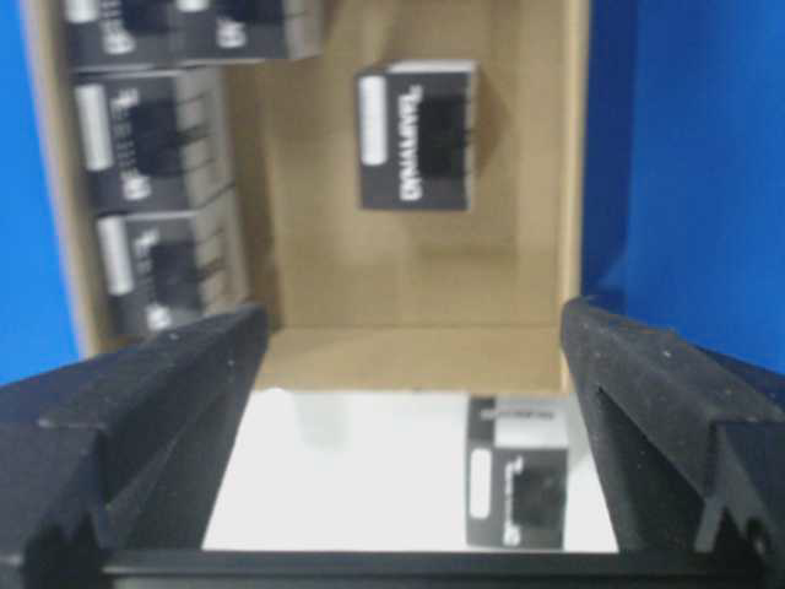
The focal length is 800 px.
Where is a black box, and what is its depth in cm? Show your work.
Position in the image: (415, 104)
Edge pixels: (359, 133), (471, 135)
Apparent span = sqrt((471 - 359)^2 + (135 - 133)^2) = 112 px
Real span ≈ 4.7 cm
Distance from the camera = focal length * real span / apparent span = 800 * 4.7 / 112 = 33.6 cm
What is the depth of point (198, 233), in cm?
35.9
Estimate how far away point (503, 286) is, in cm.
40.1
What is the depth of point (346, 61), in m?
0.375
